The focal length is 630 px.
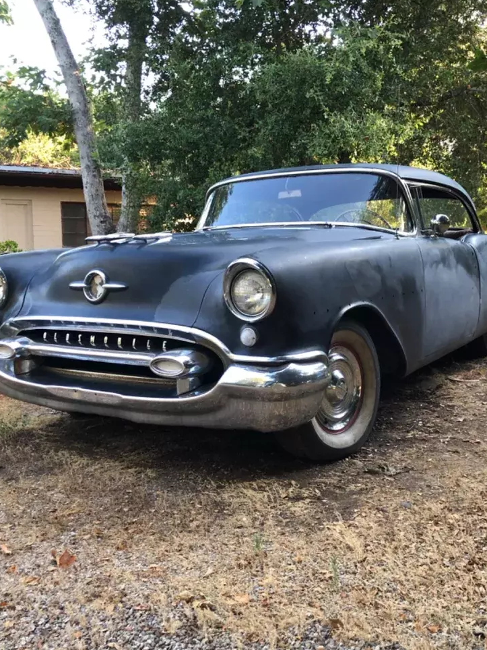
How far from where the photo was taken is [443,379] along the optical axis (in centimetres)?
486

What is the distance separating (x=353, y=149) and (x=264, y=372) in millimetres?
6973

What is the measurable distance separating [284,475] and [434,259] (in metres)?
1.77

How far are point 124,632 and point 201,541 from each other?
0.55 metres

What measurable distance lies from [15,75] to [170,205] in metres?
4.29

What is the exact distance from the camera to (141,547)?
2.40 meters

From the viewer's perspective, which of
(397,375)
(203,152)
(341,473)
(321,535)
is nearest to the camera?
(321,535)

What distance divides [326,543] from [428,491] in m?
0.65

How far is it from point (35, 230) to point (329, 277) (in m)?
12.0

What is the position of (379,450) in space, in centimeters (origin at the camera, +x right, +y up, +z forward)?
(72, -66, 336)

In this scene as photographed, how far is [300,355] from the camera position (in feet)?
8.79

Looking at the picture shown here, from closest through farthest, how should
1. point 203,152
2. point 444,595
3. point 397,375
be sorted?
point 444,595
point 397,375
point 203,152

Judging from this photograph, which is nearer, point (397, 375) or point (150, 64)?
point (397, 375)

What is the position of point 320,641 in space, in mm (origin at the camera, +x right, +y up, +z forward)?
(221, -908, 1845)

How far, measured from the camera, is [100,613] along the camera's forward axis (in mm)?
2012

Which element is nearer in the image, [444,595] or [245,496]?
[444,595]

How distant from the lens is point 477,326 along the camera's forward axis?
4671 millimetres

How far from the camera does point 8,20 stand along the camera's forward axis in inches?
535

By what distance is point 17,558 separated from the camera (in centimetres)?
236

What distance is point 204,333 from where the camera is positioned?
2677mm

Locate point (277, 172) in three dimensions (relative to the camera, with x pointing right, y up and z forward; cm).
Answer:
(23, 104, 426)

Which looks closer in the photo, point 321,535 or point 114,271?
point 321,535

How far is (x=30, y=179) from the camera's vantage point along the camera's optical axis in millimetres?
13118
